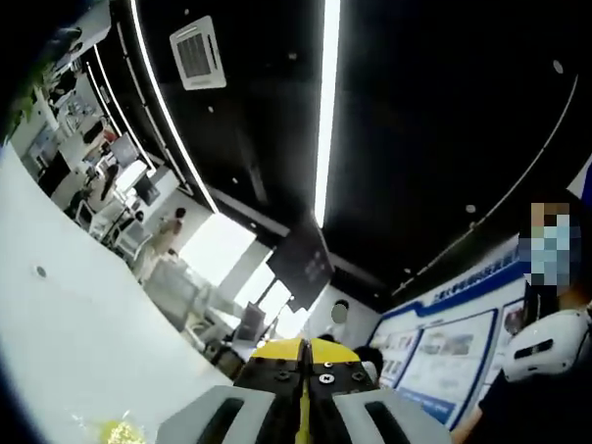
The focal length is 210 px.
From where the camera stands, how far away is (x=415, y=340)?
2002mm

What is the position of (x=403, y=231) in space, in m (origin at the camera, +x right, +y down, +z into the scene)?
(1.488, 0.114, 2.616)

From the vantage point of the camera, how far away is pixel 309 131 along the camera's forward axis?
89.30 inches

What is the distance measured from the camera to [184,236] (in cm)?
511.9

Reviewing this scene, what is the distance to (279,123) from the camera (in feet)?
7.80

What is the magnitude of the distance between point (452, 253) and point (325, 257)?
2.26 metres

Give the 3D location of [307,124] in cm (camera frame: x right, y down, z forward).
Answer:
(11.7, -112.1, 220.8)

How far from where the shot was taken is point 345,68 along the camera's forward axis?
1443 millimetres

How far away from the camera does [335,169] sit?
2501 millimetres

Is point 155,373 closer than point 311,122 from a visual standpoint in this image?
Yes

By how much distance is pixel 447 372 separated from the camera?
102.6 centimetres

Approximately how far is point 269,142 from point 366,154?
134.5 cm

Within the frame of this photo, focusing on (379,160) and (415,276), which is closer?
(379,160)

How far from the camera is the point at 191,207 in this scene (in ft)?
18.51

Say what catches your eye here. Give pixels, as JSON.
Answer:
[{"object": "white table", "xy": [71, 348]}]

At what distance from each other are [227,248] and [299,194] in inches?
108.51

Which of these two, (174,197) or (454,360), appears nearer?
(454,360)

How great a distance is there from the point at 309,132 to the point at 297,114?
269mm
